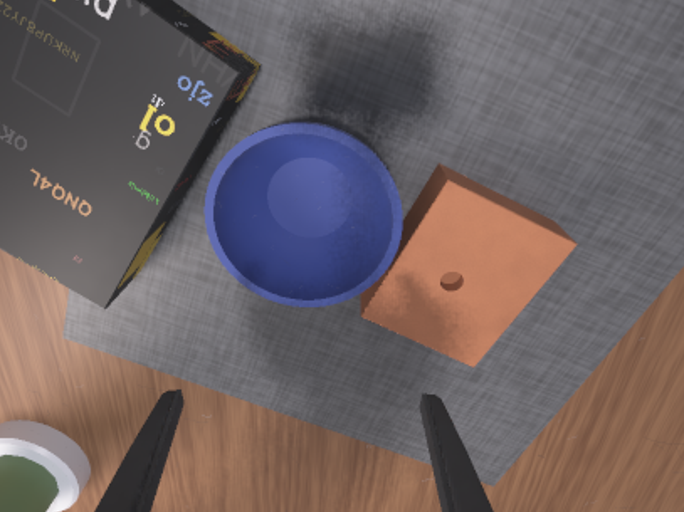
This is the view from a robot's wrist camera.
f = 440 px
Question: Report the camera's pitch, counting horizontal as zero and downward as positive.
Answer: roughly 62 deg

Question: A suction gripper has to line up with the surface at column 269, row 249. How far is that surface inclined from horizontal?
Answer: roughly 50 deg

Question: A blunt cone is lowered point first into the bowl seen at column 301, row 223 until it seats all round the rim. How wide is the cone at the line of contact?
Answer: roughly 8.9 cm

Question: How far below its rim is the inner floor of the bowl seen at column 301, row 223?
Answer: roughly 3.5 cm

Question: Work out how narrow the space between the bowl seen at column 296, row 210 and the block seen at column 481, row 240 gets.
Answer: roughly 0.6 cm

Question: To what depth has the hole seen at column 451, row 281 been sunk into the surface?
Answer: roughly 0.8 cm

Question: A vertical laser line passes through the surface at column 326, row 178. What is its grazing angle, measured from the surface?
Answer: roughly 90 deg

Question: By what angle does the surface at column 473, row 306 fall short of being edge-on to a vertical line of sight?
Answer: roughly 90 deg

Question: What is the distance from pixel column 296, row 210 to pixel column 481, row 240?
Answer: roughly 10.1 cm

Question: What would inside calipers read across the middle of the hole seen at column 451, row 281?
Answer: roughly 1.2 cm

